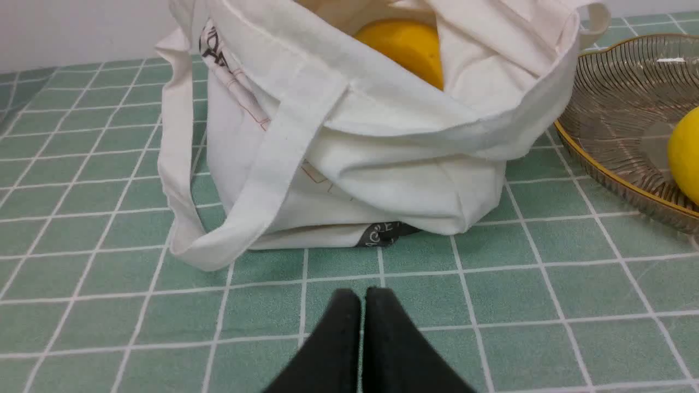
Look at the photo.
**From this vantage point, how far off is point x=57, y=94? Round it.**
49 centimeters.

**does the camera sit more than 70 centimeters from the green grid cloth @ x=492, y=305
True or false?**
False.

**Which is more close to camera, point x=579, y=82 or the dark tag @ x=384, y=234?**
The dark tag @ x=384, y=234.

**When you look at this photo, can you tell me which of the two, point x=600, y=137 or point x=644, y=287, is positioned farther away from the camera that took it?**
Point x=600, y=137.

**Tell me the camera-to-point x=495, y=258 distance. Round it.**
30 centimeters.

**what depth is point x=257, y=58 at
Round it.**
25 centimeters.

